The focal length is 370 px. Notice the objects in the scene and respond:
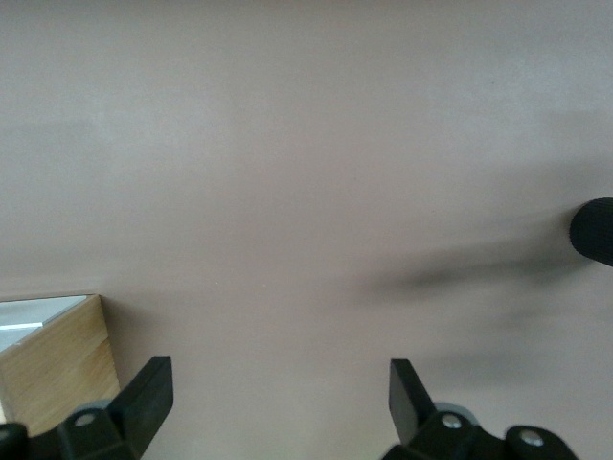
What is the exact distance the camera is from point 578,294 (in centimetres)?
58.9

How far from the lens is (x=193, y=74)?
528 mm

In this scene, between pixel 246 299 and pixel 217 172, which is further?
pixel 246 299

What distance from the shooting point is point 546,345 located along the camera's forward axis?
0.608 m

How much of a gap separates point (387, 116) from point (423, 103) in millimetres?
55

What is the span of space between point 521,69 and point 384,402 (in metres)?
0.564

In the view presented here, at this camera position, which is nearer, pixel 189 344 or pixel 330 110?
pixel 330 110

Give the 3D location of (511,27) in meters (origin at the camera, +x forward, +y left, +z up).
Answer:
(0.510, -0.282, 0.284)

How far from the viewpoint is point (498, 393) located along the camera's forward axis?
24.72 inches

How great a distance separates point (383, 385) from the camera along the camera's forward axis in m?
0.628

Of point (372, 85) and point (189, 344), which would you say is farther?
point (189, 344)

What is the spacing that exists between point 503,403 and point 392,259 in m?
0.330

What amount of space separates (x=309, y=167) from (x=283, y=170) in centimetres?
4.0

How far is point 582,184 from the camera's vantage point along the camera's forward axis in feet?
1.815

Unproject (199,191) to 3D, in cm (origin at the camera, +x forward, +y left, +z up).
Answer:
(56.3, 16.6, 6.1)

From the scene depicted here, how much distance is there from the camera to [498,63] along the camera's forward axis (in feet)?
1.705

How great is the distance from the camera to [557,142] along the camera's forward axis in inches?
21.28

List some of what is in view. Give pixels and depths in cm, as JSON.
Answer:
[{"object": "cabinet", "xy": [53, 368], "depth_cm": 49.1}]
